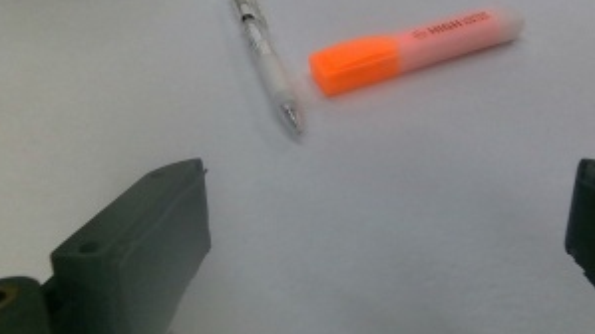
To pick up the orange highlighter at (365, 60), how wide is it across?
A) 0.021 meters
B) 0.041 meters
A)
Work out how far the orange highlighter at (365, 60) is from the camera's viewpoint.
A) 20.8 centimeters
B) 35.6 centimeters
A)
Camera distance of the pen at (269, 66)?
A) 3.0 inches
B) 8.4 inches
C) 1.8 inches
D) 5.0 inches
B)
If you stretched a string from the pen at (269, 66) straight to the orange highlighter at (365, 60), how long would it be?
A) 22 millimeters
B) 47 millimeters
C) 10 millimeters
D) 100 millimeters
B)
